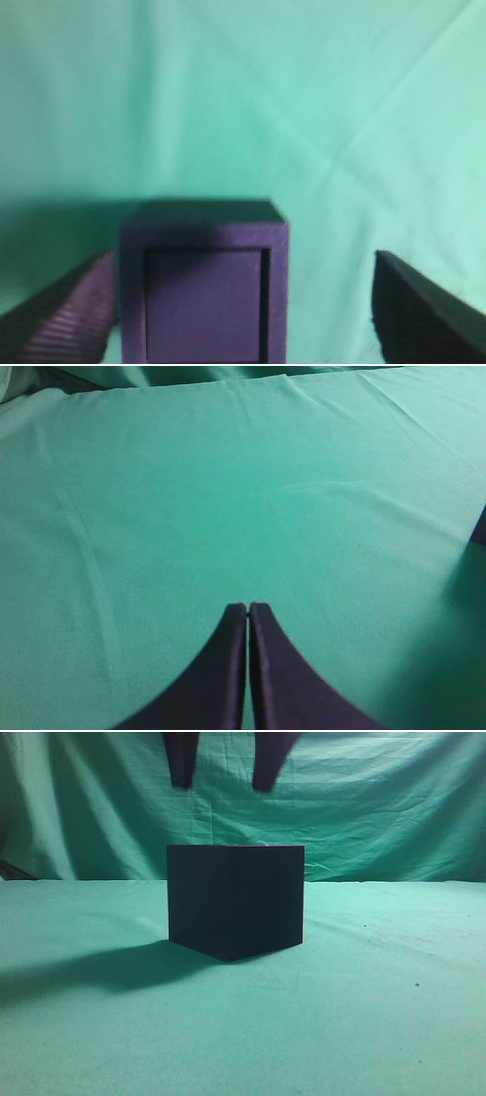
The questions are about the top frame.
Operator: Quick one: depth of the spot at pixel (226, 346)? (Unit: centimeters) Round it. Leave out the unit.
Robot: 18
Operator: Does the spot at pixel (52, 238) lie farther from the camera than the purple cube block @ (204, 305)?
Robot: yes
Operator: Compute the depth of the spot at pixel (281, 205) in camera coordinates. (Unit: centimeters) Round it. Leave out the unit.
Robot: 26
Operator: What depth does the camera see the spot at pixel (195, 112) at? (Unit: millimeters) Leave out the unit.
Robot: 244
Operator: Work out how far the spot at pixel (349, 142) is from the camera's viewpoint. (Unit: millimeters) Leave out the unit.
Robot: 255
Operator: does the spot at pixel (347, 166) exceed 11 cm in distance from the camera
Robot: yes
